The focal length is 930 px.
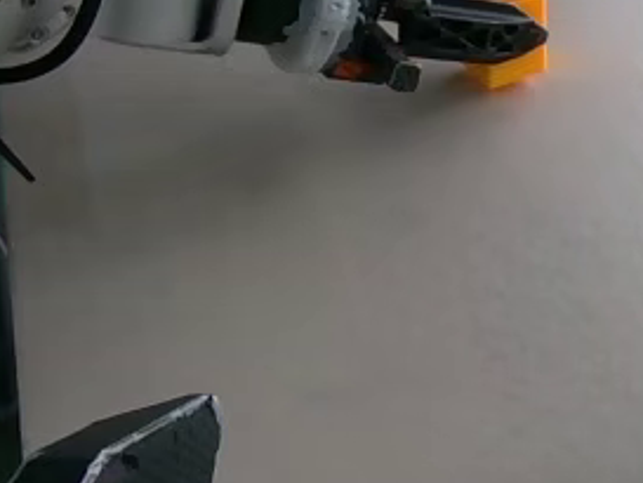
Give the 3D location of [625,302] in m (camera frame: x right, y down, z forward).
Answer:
(0.106, 0.021, 0.312)

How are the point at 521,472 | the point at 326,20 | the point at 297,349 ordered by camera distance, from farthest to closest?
the point at 326,20 → the point at 297,349 → the point at 521,472

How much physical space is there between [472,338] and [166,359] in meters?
0.102

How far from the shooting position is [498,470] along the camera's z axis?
26.6 cm

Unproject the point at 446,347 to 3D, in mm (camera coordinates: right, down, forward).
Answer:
(41, 36, 304)

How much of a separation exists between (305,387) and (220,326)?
0.042 metres

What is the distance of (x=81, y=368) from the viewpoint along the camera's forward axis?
31.5 centimetres

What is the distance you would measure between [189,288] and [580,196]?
6.04 inches

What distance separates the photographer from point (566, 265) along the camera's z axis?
32.9 cm

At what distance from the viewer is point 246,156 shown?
15.64 inches

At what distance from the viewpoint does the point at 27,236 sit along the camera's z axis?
37.0cm

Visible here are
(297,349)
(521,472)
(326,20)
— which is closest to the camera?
(521,472)

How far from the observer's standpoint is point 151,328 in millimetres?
325

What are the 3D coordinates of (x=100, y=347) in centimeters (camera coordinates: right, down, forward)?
(-7.3, 3.6, 32.1)

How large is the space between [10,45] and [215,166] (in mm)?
98

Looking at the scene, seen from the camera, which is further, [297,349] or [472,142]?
[472,142]

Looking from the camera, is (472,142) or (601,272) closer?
(601,272)

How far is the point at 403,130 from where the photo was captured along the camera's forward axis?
40.2 centimetres

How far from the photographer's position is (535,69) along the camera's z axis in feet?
1.393

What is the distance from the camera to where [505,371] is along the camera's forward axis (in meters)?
0.294

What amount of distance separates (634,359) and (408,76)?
16.4 cm

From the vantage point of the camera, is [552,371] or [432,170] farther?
[432,170]

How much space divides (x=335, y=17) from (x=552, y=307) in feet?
0.456
